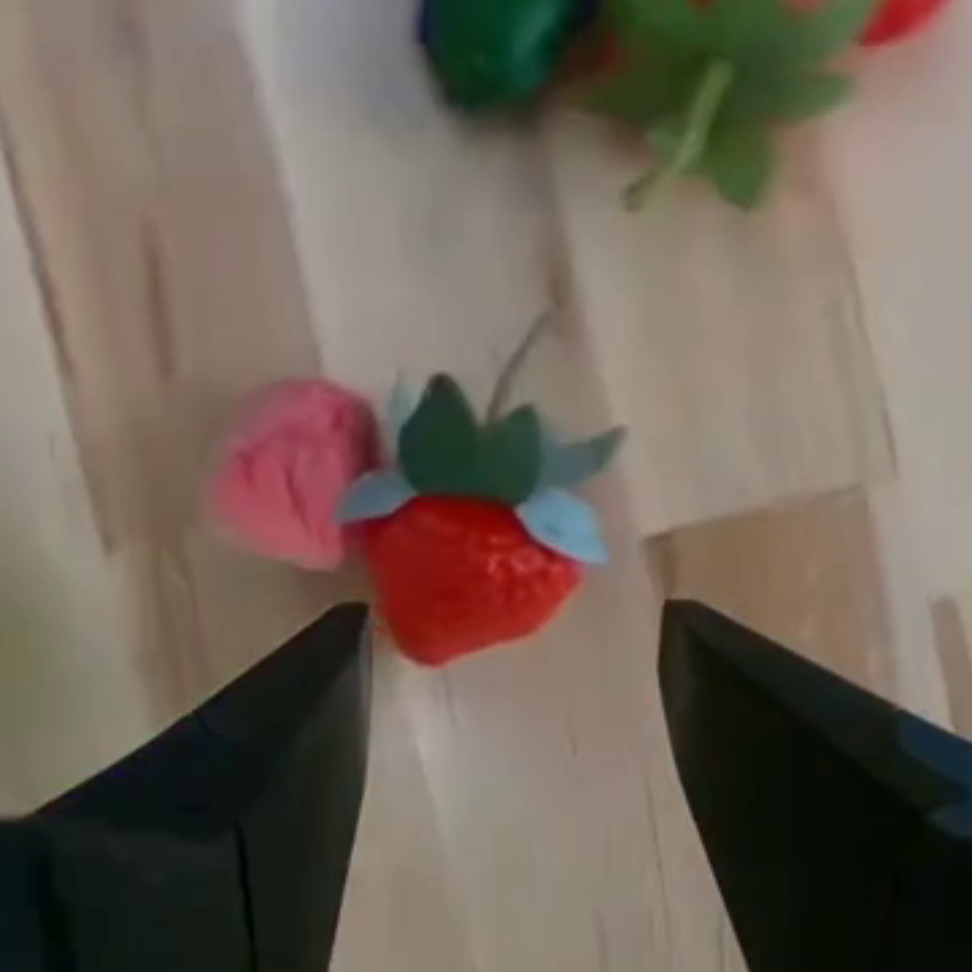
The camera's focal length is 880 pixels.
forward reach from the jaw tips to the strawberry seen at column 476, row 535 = 1.2 cm
